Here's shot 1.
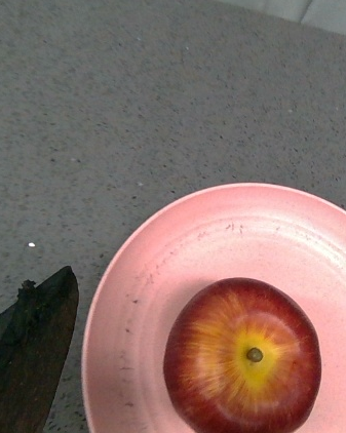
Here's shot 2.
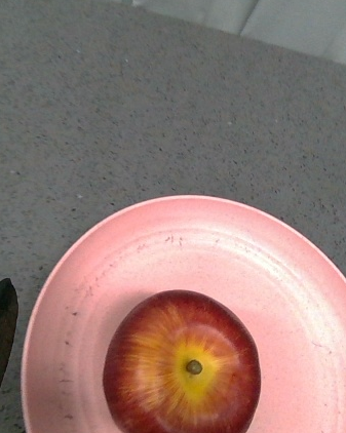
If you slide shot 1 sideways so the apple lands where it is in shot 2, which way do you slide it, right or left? Left.
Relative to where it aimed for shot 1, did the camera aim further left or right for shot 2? Right.
